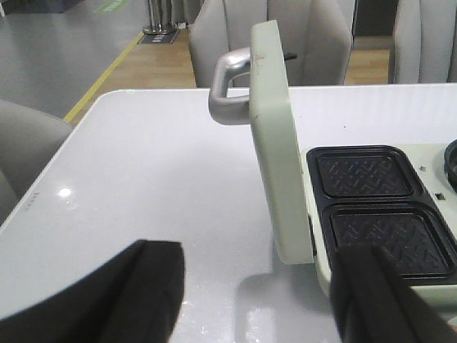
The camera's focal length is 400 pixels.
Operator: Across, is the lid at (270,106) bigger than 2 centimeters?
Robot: Yes.
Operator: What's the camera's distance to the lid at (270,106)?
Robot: 28.8 centimeters.
